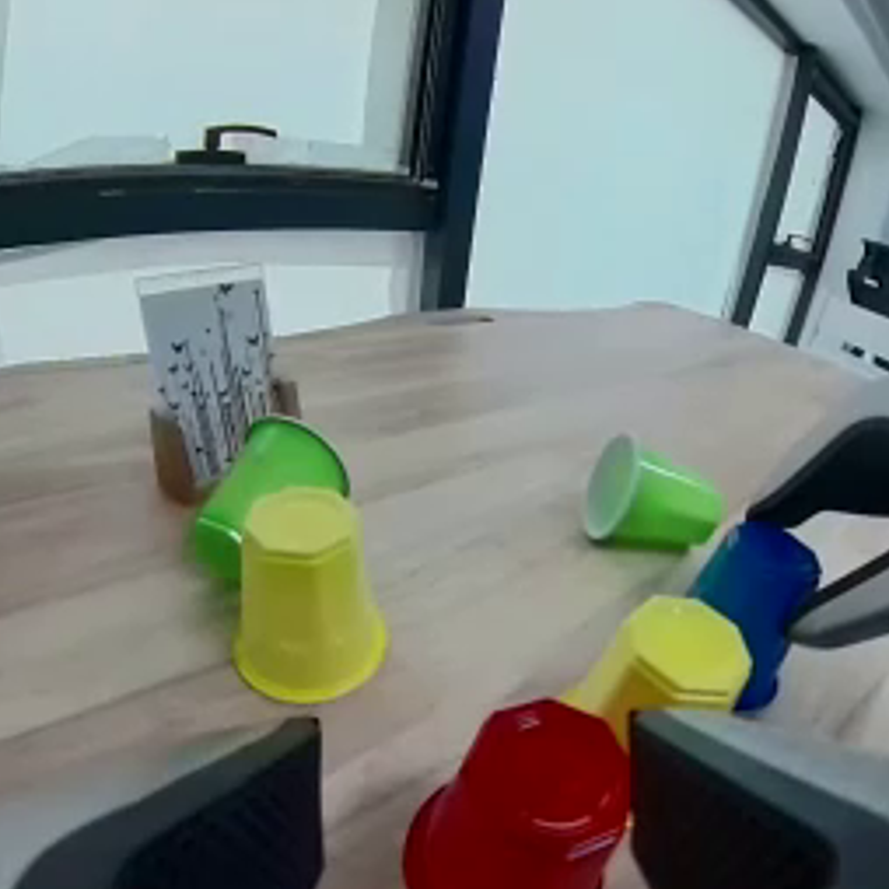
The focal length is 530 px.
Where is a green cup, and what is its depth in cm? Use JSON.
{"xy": [288, 453], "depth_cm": 28.3}
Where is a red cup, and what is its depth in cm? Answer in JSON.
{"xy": [505, 852], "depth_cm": 11.7}
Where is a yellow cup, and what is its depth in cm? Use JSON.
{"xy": [313, 635], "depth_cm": 20.9}
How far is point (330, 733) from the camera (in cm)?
20.7
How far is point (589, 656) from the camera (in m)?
0.262
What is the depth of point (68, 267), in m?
0.684
